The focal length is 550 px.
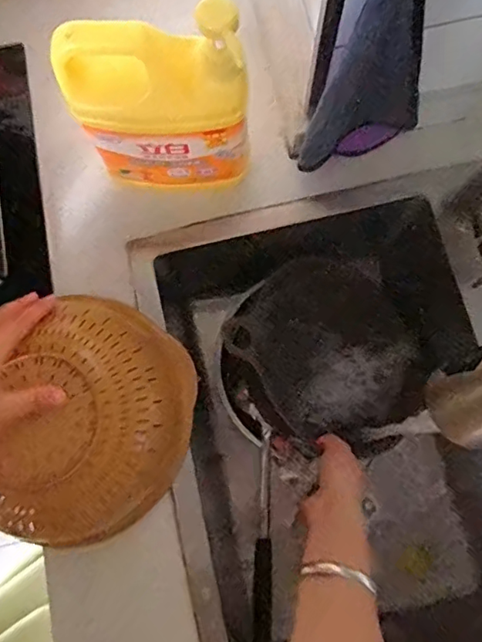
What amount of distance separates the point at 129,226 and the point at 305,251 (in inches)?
9.43

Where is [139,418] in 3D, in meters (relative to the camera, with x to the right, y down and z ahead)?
(-0.084, 0.079, 0.466)

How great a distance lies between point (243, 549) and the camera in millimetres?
734

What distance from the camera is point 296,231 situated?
2.324ft

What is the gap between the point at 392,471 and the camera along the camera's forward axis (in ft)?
2.512

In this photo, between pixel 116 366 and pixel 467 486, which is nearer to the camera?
pixel 116 366

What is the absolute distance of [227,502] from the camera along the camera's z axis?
758 millimetres

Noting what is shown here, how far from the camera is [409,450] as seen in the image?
0.766m

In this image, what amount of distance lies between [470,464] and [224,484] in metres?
0.329

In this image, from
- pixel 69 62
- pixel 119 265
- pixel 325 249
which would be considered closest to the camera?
pixel 69 62

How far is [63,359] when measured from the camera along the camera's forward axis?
18.39 inches

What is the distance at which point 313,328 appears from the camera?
0.711 meters

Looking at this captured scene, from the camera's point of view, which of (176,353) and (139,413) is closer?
(139,413)

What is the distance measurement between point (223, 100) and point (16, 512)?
37.2 cm

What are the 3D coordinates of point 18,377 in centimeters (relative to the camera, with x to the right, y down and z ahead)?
(-18.4, 4.6, 46.2)

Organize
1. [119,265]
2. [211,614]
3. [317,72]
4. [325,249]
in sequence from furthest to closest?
[325,249], [119,265], [211,614], [317,72]

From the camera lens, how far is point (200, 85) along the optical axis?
1.315ft

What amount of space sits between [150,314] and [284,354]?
203mm

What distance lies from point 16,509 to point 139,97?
347 millimetres

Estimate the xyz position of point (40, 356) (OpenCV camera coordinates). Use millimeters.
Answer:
(-168, 28, 466)

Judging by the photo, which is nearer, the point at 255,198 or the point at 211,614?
the point at 211,614

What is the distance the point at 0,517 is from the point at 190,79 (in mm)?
385

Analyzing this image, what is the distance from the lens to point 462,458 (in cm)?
76.5
